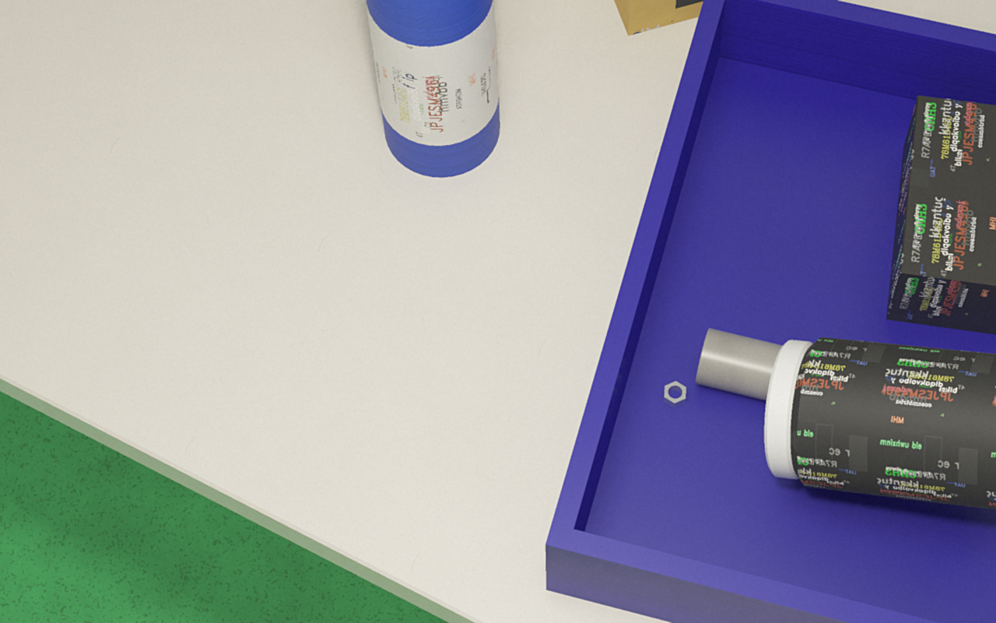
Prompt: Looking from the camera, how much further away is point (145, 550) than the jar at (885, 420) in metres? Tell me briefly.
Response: Close to 0.90 m.

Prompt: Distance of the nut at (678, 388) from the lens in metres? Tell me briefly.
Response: Roughly 1.31 m.

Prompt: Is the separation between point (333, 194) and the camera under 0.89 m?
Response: no

